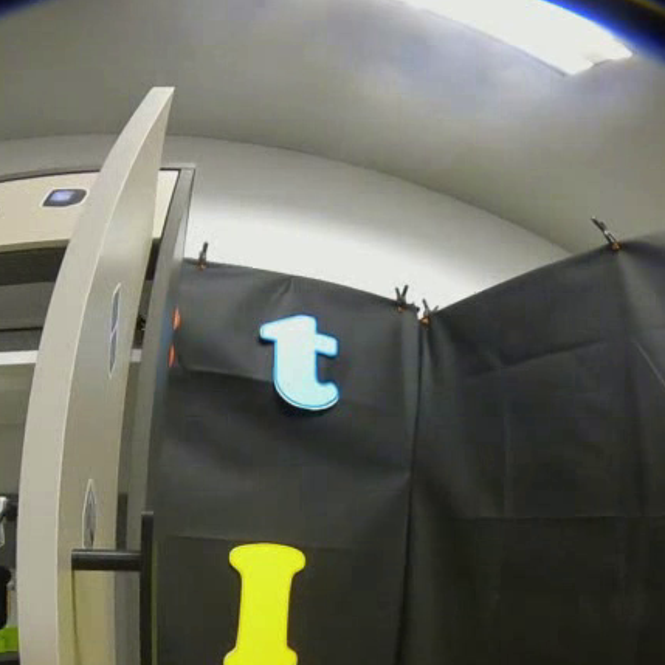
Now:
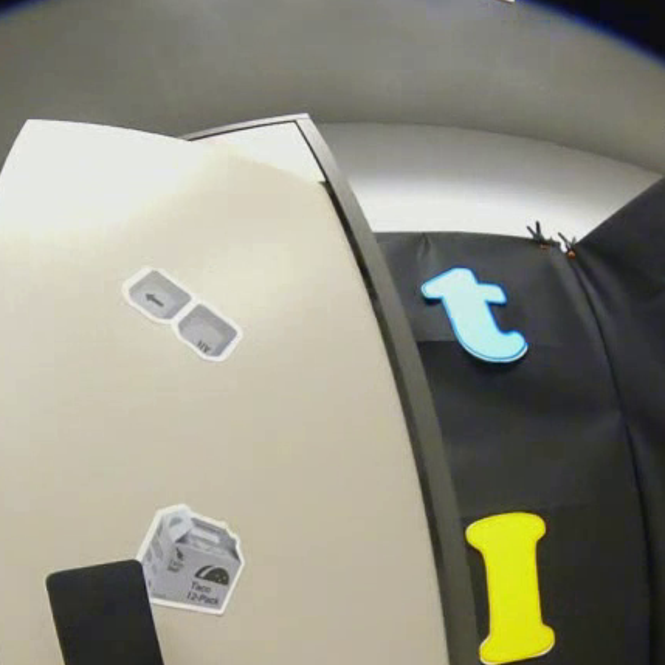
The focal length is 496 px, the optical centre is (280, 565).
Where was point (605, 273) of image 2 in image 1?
[446, 344]
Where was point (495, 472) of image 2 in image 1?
[267, 504]
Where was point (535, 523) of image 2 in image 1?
[296, 557]
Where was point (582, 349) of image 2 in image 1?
[394, 410]
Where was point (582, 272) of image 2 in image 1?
[426, 339]
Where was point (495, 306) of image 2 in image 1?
[323, 356]
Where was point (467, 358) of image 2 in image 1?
[276, 400]
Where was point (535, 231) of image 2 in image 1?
[401, 294]
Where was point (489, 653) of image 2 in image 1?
[234, 664]
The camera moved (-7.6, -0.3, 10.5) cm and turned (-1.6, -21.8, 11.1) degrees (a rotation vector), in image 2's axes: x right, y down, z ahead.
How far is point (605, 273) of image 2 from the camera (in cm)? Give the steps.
Same point in image 1: (446, 344)
Lens distortion: too large to triangulate
Depth ≈ 75.7 cm
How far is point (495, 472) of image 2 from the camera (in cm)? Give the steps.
Same point in image 1: (267, 504)
Lens distortion: too large to triangulate
Depth ≈ 86.8 cm
